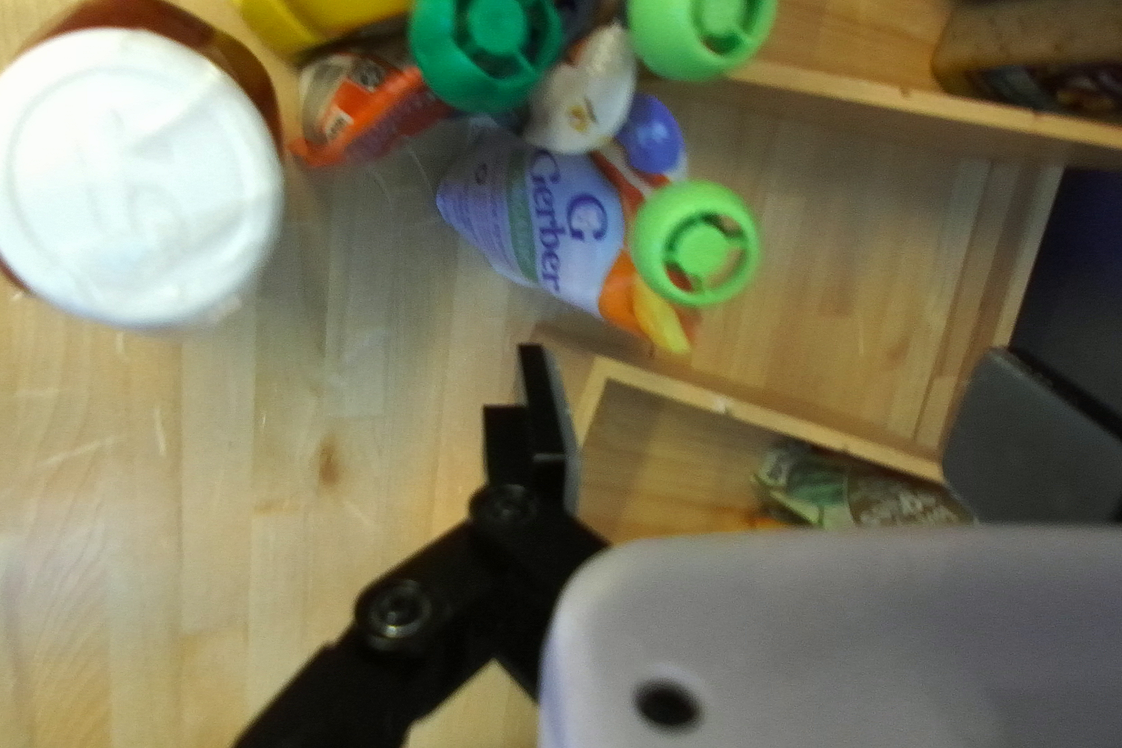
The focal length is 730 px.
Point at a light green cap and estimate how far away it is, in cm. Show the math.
Position in the image: (692, 232)
Edge pixels: (631, 252), (758, 233)
Size in the image = sqrt((758 - 631)^2 + (252 - 233)^2) = 128 px
Actual size: about 3.3 cm
Distance = focal length * actual size / size in the image = 730 * 3.3 / 128 = 18.8 cm
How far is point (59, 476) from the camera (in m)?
0.28
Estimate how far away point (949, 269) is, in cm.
44.5
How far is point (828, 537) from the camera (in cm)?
9.2
